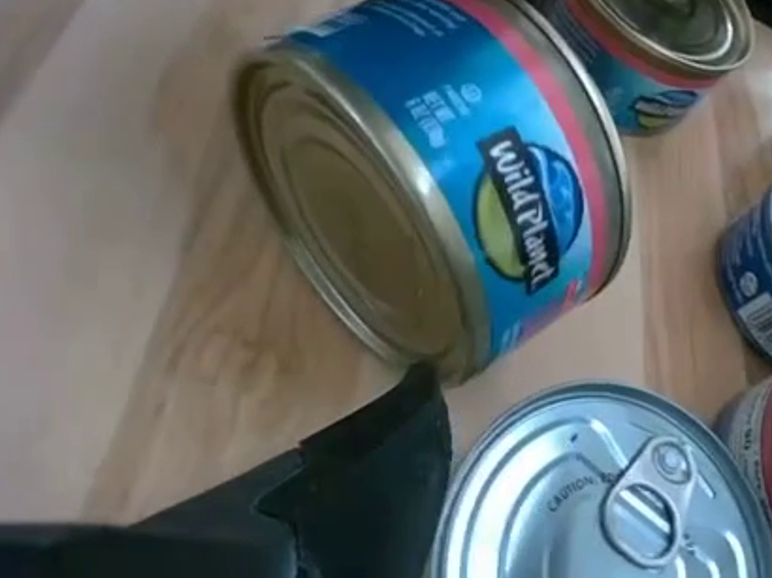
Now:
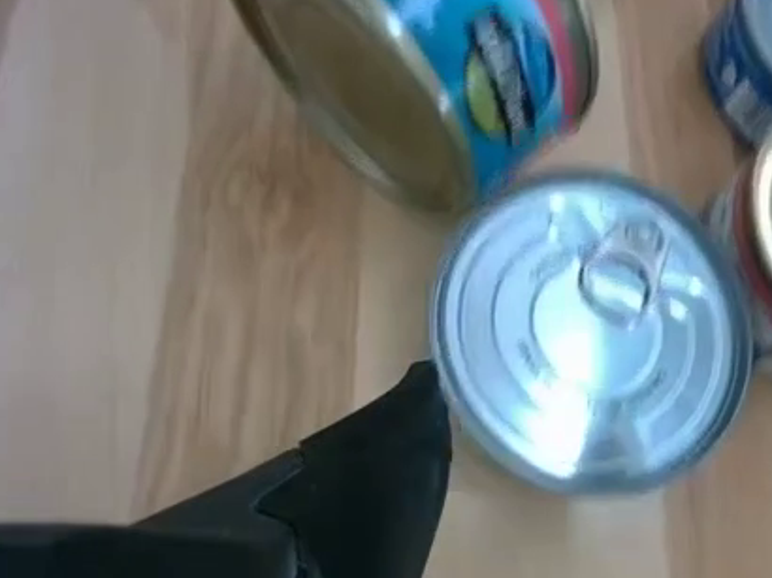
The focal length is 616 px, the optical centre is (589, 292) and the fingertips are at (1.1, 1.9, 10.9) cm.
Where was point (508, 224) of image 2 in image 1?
[528, 438]
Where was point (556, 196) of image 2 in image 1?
[579, 411]
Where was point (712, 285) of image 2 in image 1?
[740, 527]
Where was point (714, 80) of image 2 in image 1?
[731, 283]
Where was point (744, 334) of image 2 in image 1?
out of view
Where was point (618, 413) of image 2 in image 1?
out of view
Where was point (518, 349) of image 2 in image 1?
out of view
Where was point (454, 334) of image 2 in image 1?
[456, 574]
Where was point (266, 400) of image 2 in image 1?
out of view
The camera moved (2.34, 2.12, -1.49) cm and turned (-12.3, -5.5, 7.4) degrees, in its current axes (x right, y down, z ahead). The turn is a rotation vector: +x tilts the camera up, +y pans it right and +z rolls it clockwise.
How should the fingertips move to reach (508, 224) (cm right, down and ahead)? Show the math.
Same point in image 1: (528, 438)
Lens distortion: small
With the camera's turn undone = (528, 438) rotated by (12.3, 5.5, -7.4) degrees = (599, 306)
Shift in x = 599 - 508 = 91 px
Pixels from centre = 599 - 589 = 10 px
Depth = (focal length * move right - pixels from centre * move ahead) / shift = (616 * 2.34 - 10 * (-1.49)) / 91 = (1441.44 - (-14.9)) / 91 = 1456.34 / 91 = 16.0 cm
Right of the camera = (x - centre x) * depth / focal length = (508 - 589) * 16.0 / 616 = -2.1 cm
Down from the camera = (y - centre y) * depth / focal length = (224 - 292) * 16.0 / 616 = -1.8 cm
From the fingertips = (right, down, depth) - fingertips = (-2.1, -1.8, 16.0) - (1.1, 1.9, 10.9) = (-3.2, -3.7, 5.1) cm
If I closed now, would that point be between the fingertips? no
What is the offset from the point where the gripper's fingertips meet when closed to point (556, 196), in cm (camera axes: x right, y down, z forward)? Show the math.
Same point in image 1: (579, 411)
Lens distortion: small
With the camera's turn undone = (579, 411) rotated by (12.3, 5.5, -7.4) degrees = (645, 274)
Shift in x = 645 - 556 = 89 px
Pixels from centre = 645 - 589 = 56 px
Depth = (focal length * move right - pixels from centre * move ahead) / shift = (616 * 2.34 - 56 * (-1.49)) / 89 = (1441.44 - (-83.44)) / 89 = 1524.88 / 89 = 17.1 cm
Right of the camera = (x - centre x) * depth / focal length = (556 - 589) * 17.1 / 616 = -0.9 cm
Down from the camera = (y - centre y) * depth / focal length = (196 - 292) * 17.1 / 616 = -2.7 cm
From the fingertips = (right, down, depth) - fingertips = (-0.9, -2.7, 17.1) - (1.1, 1.9, 10.9) = (-2.0, -4.6, 6.2) cm
If I closed now, would that point be between the fingertips? no
